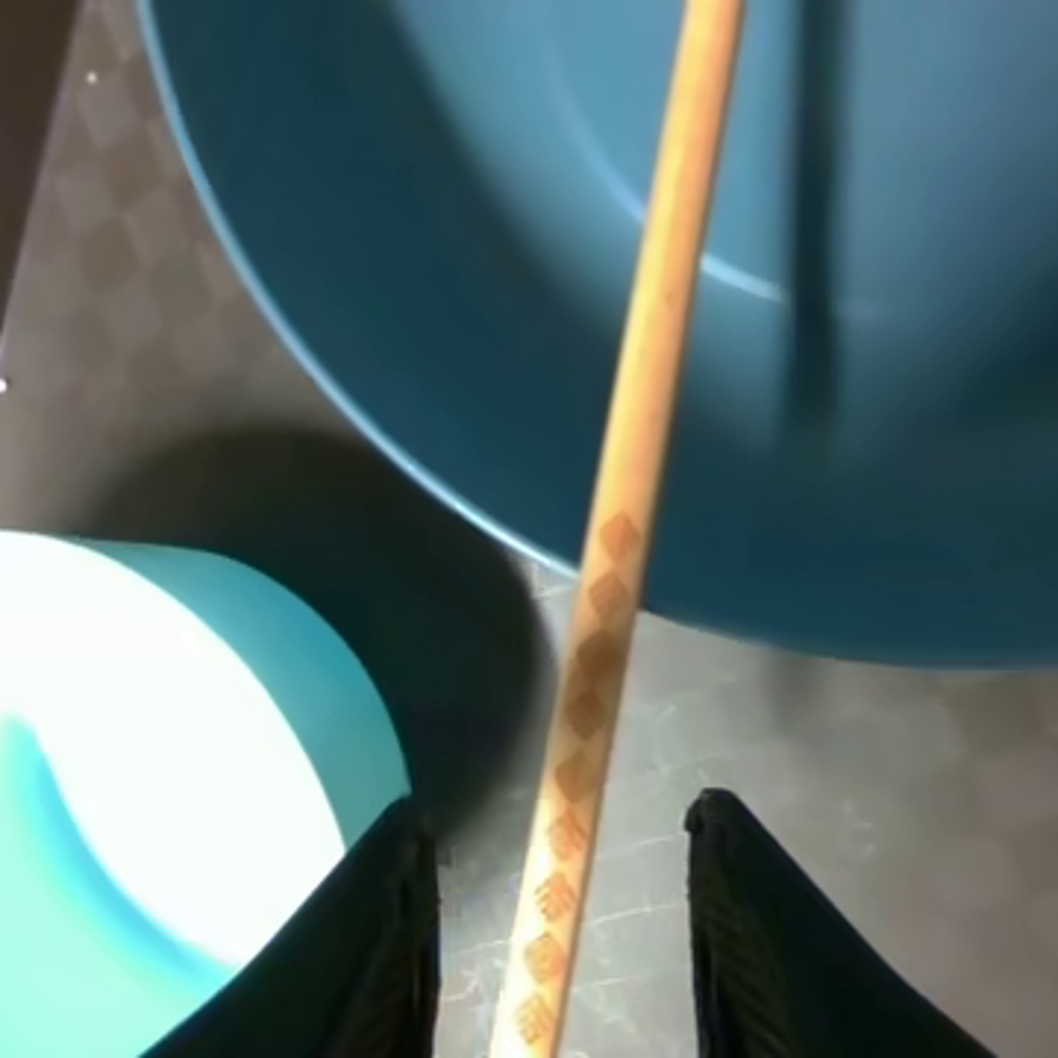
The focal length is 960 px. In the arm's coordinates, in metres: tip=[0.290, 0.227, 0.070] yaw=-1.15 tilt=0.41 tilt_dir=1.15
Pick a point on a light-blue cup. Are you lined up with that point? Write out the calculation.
Light-blue cup: pixel (89, 765)
Going straight down, the gripper lands at: (577, 811)
Error right in the picture ≈ -0.126 m
Error up in the picture ≈ -0.035 m, after correcting for the viewing angle (in raw pixels, the point is above the landing spot)
Picture right, in the arm's axes = (cos(yaw), sin(yaw)) = (cos(-1.15), sin(-1.15)) = (0.408, -0.913)
Picture up, in the arm's axes = (-sin(yaw), cos(yaw)) = (0.913, 0.408)
Move = error right * picture right + error up * picture up = -0.126 * (0.408, -0.913) + (-0.035) * (0.913, 0.408) = (-0.083, 0.101) m
New position = tip + move = (0.290, 0.227) + (-0.083, 0.101) = (0.207, 0.328) m
Distance to move = sqrt((-0.083)^2 + 0.101^2) = 0.131 m
Lined up (within 0.02 m)? 0.131 >= 0.02, so no
